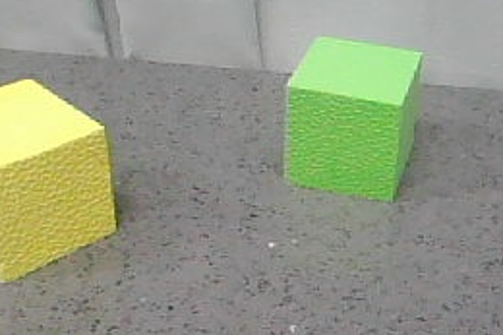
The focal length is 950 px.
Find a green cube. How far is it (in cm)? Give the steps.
Pixel: (355, 93)
Edge pixels: (338, 190), (362, 43)
Span in the image = sqrt((362 - 338)**2 + (190 - 43)**2) = 149 px
Physical span ~ 8.1 cm
Depth = focal length * physical span / span in the image = 950 * 8.1 / 149 = 51.6 cm
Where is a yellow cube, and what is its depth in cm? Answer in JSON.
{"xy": [16, 163], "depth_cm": 40.7}
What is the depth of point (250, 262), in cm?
45.6
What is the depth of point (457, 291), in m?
0.451
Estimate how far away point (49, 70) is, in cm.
59.4
